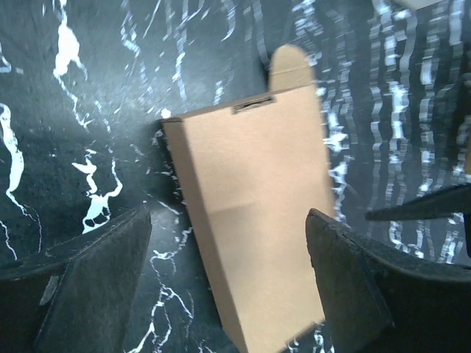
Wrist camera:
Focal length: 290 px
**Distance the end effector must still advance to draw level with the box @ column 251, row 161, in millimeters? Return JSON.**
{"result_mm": 39}

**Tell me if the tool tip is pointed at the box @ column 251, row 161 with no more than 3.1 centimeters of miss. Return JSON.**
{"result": true}

